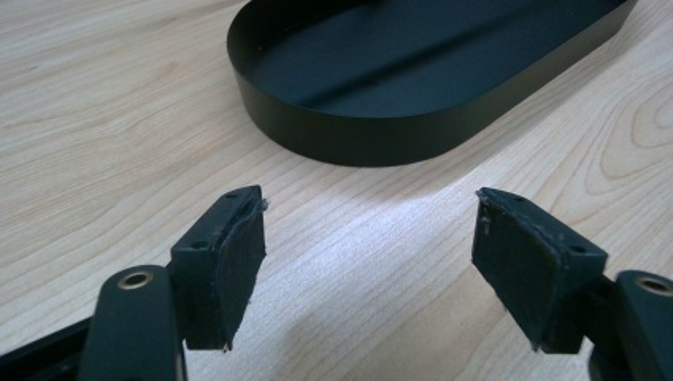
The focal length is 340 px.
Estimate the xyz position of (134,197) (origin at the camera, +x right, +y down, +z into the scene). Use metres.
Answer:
(-0.092, 0.004, 0.157)

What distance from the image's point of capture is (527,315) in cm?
7.6

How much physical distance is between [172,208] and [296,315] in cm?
7.5

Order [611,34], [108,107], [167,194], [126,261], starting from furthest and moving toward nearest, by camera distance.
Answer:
[611,34] > [108,107] > [167,194] > [126,261]

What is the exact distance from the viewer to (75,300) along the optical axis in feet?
0.420

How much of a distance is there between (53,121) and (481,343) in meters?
0.239

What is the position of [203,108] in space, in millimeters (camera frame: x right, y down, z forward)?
(-74, -46, 195)

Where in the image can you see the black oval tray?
[373,135]

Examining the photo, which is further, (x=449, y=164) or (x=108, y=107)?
(x=108, y=107)

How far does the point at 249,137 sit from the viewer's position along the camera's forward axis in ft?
0.588

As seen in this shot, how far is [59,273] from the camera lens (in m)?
0.135

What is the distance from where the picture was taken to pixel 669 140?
0.167m

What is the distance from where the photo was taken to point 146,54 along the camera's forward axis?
232 millimetres

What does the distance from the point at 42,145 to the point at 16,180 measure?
24 millimetres

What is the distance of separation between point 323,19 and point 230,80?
0.085 m

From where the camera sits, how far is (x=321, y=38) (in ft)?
0.757

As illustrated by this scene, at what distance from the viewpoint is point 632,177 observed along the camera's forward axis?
0.507 ft

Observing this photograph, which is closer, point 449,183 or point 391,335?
point 391,335
